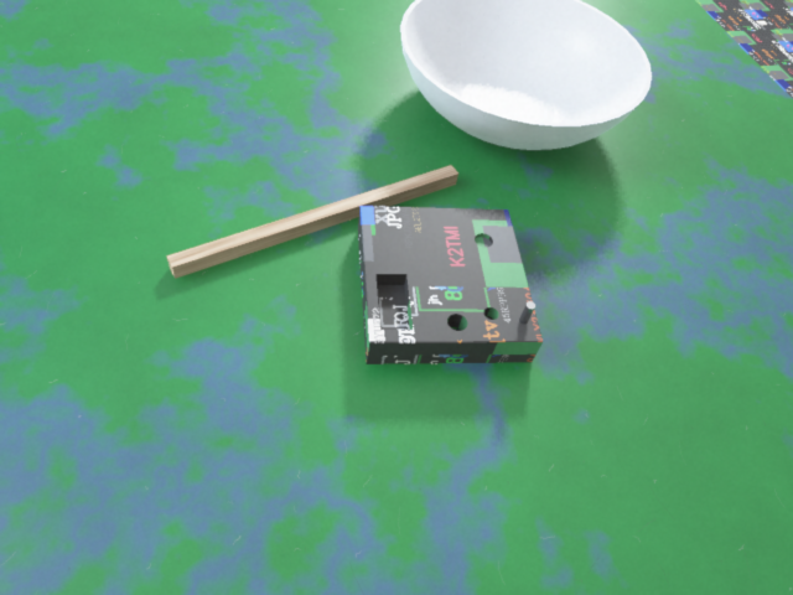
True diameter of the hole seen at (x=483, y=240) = 11 millimetres
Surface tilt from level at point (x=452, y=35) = 49°
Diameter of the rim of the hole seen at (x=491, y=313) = 9 millimetres
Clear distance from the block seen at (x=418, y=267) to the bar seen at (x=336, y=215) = 10 millimetres
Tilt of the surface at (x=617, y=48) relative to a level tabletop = 69°
